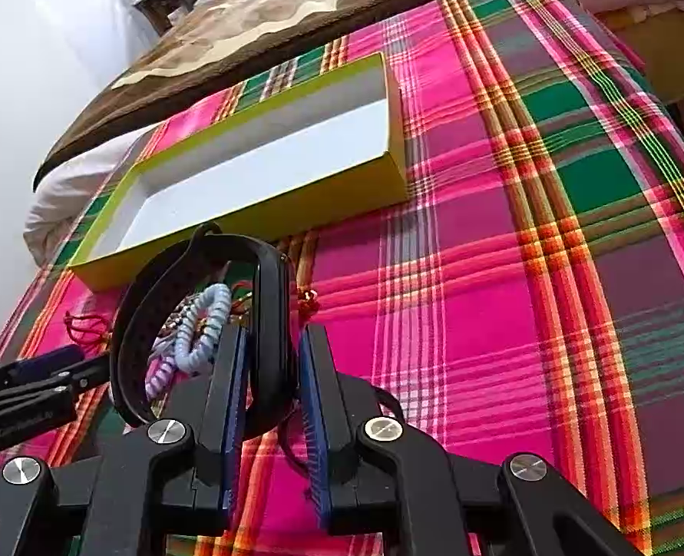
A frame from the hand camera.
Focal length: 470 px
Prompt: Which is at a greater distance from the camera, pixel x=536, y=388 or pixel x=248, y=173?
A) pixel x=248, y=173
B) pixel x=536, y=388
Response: A

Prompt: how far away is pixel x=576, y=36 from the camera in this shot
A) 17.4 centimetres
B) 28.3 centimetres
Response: B

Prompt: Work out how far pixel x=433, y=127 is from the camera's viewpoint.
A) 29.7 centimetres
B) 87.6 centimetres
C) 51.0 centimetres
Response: A

